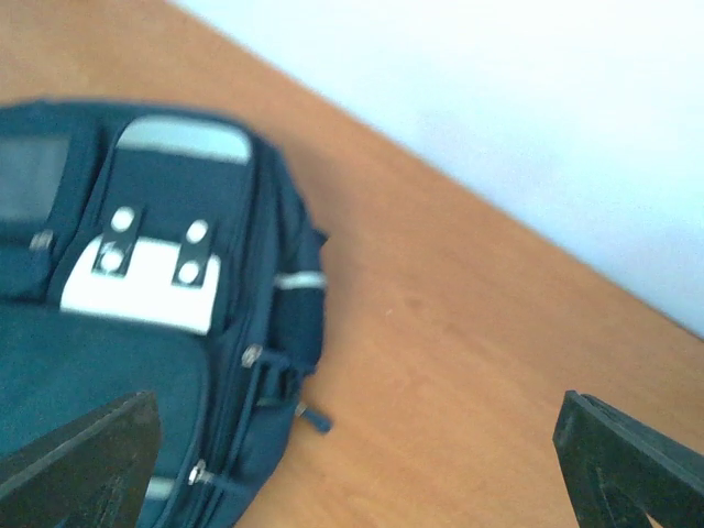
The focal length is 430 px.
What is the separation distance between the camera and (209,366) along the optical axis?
32.1cm

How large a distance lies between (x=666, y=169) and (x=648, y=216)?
60mm

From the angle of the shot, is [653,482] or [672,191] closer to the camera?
[653,482]

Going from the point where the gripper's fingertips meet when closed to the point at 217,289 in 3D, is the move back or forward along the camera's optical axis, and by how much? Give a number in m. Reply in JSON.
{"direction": "forward", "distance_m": 0.241}

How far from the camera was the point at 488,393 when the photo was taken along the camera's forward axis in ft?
1.434

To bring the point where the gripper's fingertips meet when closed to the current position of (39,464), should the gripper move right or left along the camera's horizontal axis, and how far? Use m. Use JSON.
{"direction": "left", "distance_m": 0.047}

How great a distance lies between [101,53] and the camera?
58.1 cm

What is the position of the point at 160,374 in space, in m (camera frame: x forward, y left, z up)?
(0.303, 0.136, -0.079)

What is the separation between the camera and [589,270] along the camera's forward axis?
540 millimetres

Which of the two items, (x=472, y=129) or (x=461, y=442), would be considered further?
(x=472, y=129)

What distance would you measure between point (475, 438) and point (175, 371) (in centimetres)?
28.2

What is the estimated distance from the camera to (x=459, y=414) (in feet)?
1.381

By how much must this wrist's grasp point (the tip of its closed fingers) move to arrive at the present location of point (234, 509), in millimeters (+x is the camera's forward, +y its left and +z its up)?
(212, 86, -144)

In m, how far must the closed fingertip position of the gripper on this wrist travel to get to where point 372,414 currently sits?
0.331

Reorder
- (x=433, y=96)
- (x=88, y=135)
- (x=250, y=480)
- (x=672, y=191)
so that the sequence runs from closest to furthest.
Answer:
1. (x=250, y=480)
2. (x=88, y=135)
3. (x=672, y=191)
4. (x=433, y=96)

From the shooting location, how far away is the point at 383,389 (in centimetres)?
42.0

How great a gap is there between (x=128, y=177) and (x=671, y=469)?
1.288 ft

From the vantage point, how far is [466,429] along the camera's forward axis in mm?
415

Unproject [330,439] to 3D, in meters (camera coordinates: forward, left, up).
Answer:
(0.390, 0.020, -0.160)

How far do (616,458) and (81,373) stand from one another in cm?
32.5

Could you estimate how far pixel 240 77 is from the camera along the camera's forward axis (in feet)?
1.978

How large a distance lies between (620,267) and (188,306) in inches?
19.53

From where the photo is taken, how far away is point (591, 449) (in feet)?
0.267

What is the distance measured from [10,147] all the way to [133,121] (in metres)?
0.099

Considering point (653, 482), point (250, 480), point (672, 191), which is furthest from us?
point (672, 191)

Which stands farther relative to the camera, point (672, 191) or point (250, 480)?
point (672, 191)

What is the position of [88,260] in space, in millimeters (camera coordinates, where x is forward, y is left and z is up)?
(330, 204, 2)
